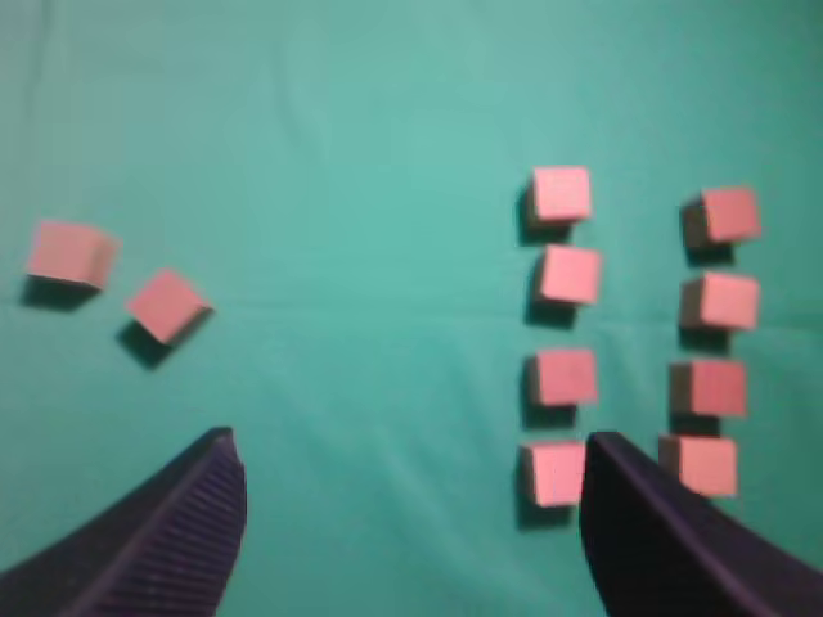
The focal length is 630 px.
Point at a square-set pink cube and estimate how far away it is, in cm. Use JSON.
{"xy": [556, 463], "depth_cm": 33.4}
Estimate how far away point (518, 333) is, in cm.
37.2
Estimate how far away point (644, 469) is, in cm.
9.9
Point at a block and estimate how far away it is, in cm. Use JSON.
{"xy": [718, 301], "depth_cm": 35.8}
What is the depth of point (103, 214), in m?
0.364
